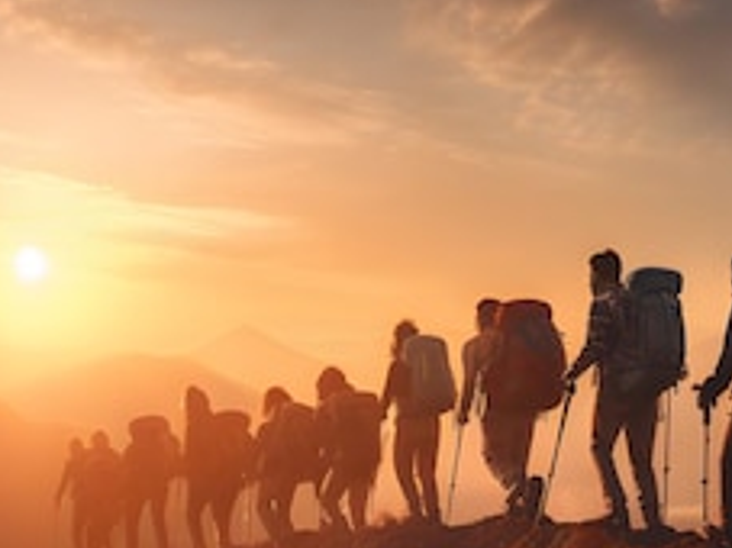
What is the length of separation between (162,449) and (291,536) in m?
4.28

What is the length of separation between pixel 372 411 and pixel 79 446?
12.8 metres

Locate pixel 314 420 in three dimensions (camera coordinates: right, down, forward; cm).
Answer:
(-97, 313, 2049)

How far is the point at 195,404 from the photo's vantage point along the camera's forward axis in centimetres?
2292

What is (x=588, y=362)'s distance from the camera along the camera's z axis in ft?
38.7

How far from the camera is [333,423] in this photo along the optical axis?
19.6 meters

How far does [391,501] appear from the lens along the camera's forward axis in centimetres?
2322

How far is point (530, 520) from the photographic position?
571 inches

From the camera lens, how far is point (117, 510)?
27691 mm

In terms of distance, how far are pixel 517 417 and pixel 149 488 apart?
46.5 feet

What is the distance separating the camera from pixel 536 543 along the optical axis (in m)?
12.8

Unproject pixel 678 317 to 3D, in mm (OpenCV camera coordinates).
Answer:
(3906, 556, 11549)

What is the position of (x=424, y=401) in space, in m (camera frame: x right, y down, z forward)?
(1.08, 2.31, 17.09)

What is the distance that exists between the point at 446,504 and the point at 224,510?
7.64m

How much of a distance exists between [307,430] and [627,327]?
10.5m

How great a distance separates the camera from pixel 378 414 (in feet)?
63.2

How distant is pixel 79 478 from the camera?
1138 inches
